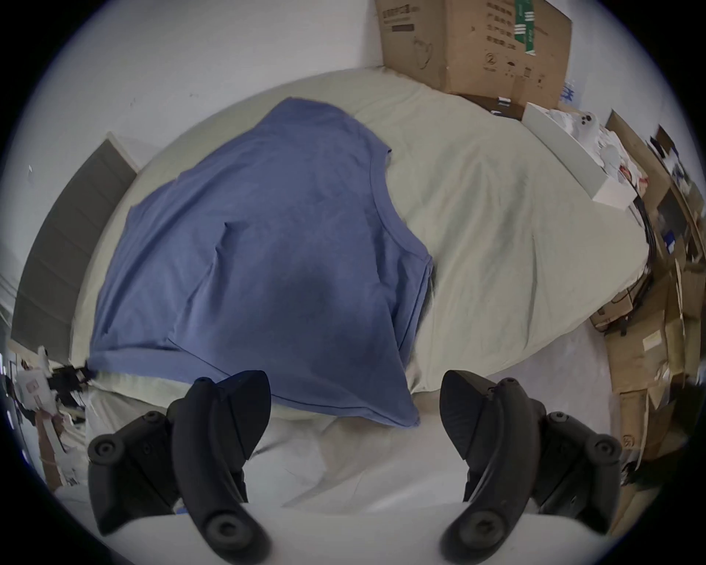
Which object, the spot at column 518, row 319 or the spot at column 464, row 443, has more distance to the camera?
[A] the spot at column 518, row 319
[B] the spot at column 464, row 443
[A] the spot at column 518, row 319

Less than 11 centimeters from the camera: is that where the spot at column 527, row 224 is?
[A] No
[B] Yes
[A] No

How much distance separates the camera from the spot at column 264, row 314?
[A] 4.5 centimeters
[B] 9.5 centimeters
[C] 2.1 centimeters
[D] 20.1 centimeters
[D] 20.1 centimeters

